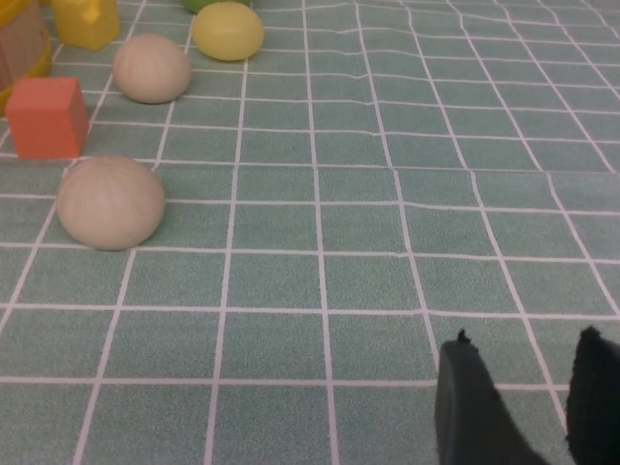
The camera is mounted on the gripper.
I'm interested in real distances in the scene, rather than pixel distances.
Going straight from point <573, 71> to point <598, 325> covers 11 inches.
Straight-line distance, point <132, 309> to point <377, 218>: 5 inches.
The distance from point <391, 111> to point <298, 382> is 9 inches.
Point <298, 382> sits 10 inches from the camera.
Measured from the camera, the closer of point <573, 71> and point <377, 218> is point <377, 218>.
Taking point <598, 325> as the reference, point <391, 111> is farther away by 5 inches.
Point <132, 309> has a depth from the camera of 10 inches.
The distance from the camera to point <526, 321> comes out to 11 inches.
